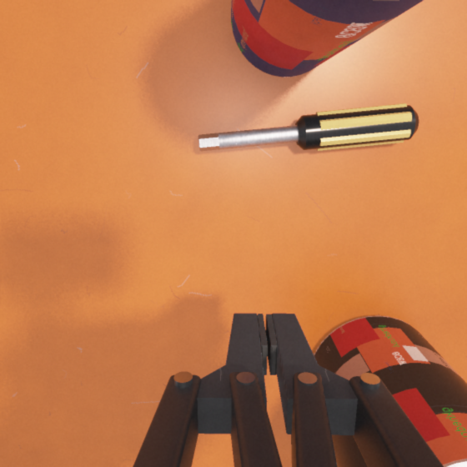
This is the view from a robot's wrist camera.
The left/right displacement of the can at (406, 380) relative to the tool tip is 6 cm to the right.
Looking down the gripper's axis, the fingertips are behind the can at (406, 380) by 3 cm.
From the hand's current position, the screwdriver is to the right.
